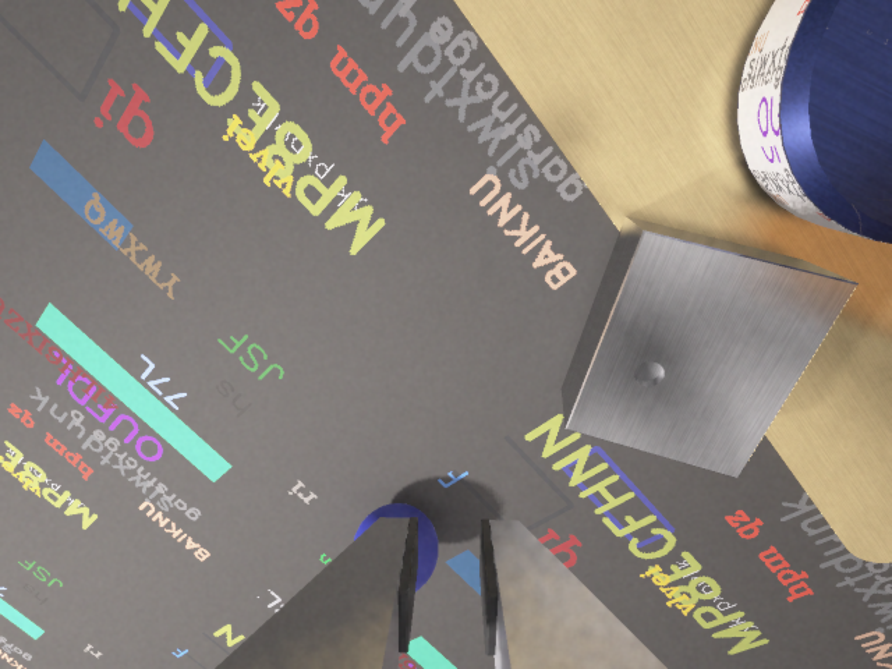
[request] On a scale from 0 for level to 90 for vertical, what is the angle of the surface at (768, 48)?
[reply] 90 deg
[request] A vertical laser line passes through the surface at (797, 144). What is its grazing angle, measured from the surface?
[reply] 45 deg
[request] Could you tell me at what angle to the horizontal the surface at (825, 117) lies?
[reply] 0 deg
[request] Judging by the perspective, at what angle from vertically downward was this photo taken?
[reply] 25 deg
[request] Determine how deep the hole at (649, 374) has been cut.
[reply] 0.4 cm
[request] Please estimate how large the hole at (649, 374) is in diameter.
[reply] 0.9 cm
